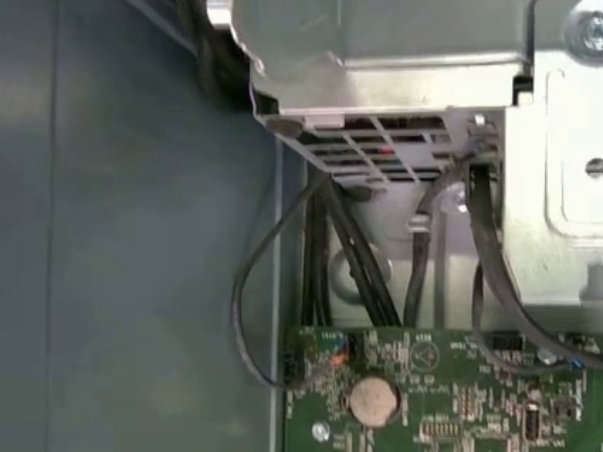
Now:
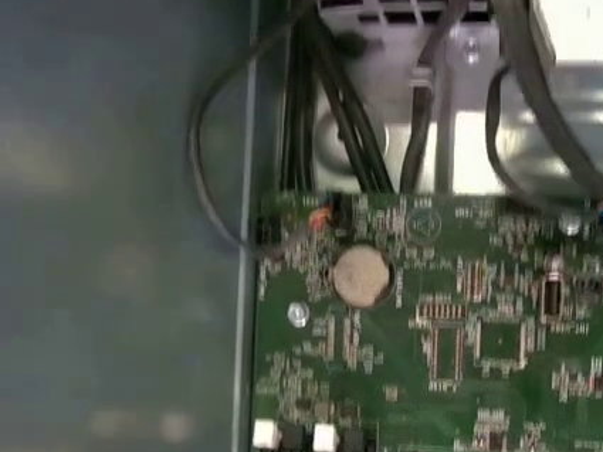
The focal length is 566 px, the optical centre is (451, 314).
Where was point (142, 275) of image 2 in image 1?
[202, 436]
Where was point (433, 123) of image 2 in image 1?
[431, 260]
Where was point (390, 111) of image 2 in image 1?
[394, 248]
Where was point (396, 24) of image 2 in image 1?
[397, 182]
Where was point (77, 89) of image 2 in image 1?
[158, 319]
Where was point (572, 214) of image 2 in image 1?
[548, 350]
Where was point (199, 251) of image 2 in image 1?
[241, 397]
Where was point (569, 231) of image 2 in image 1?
[547, 362]
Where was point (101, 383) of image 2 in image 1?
out of view
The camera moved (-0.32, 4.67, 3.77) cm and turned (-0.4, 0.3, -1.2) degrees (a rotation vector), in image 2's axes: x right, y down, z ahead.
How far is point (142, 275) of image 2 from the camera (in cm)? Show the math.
In image 1: (202, 436)
Lens distortion: small
Without the rotation = (202, 436) rotated by (0.4, -0.3, 1.2) degrees = (196, 427)
Shift in y = 427 - 275 = 152 px
Pixels from centre = 427 - 314 = 113 px
Depth = (focal length * move down - pixels from centre * move ahead) / shift = (566 * 4.67 - 113 * 3.77) / 152 = (2643.22 - 426.01) / 152 = 2217.21 / 152 = 14.6 cm
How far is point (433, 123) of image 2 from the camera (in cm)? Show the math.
In image 1: (431, 260)
Lens distortion: small
Without the rotation = (431, 260) rotated by (0.4, -0.3, 1.2) degrees = (429, 256)
Shift in y = 256 - 123 = 133 px
Pixels from centre = 256 - 314 = -58 px
Depth = (focal length * move down - pixels from centre * move ahead) / shift = (566 * 4.67 - (-58) * 3.77) / 133 = (2643.22 - (-218.66)) / 133 = 2861.88 / 133 = 21.5 cm
